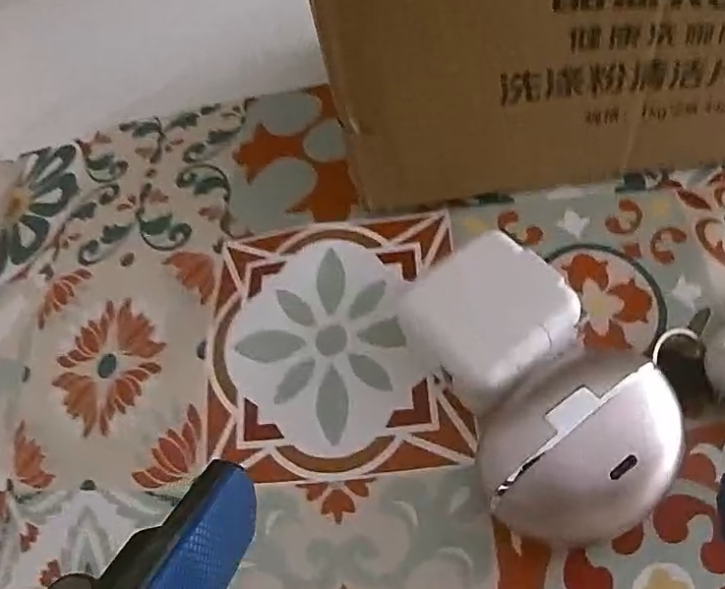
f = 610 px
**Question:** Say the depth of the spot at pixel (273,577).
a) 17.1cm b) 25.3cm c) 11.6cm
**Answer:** a) 17.1cm

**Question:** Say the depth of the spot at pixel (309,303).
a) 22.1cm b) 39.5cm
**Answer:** a) 22.1cm

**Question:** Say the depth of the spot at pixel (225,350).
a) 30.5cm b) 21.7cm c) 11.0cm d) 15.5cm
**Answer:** b) 21.7cm

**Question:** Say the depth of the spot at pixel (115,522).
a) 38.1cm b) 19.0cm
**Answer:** b) 19.0cm

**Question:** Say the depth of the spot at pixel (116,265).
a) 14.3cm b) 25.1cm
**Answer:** b) 25.1cm

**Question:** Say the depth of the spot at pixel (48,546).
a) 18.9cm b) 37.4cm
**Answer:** a) 18.9cm

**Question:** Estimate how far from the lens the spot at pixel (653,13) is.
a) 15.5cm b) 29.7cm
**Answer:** a) 15.5cm

